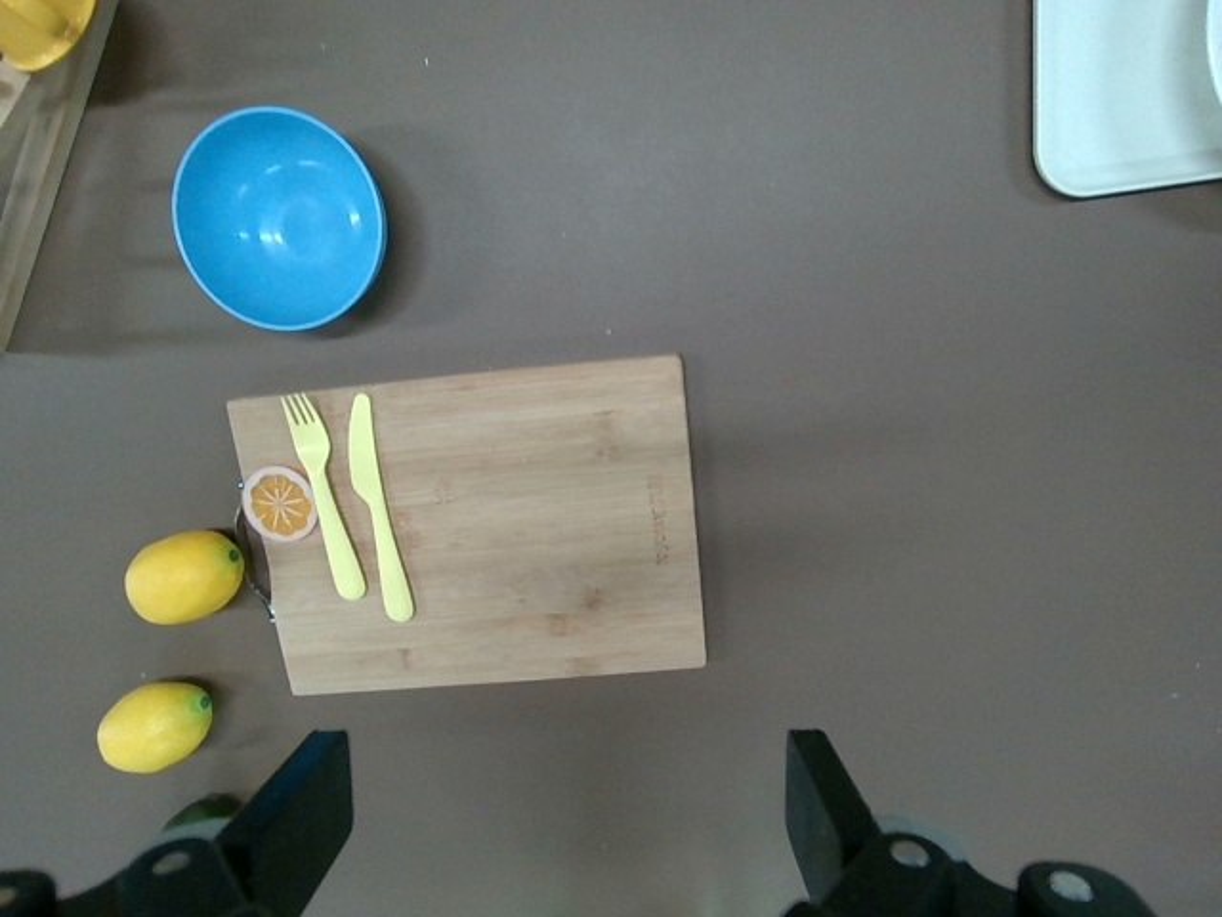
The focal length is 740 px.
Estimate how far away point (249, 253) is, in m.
0.500
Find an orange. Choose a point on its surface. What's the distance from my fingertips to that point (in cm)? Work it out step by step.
Where the fingertips would meet: at (570, 746), depth ≈ 16.4 cm
Orange: at (277, 497), depth ≈ 54.4 cm
Forward = object depth − fingertip depth = 54.4 − 16.4 = 38.0 cm
Right of the fingertips ≈ -24.0 cm
Down from the fingertips ≈ -3.9 cm
Total distance = √(forward² + right² + down²) = √(38.0² + (-24.0)² + (-3.9)²) = 45.1 cm
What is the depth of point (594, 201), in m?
0.505
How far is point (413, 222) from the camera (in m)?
0.514
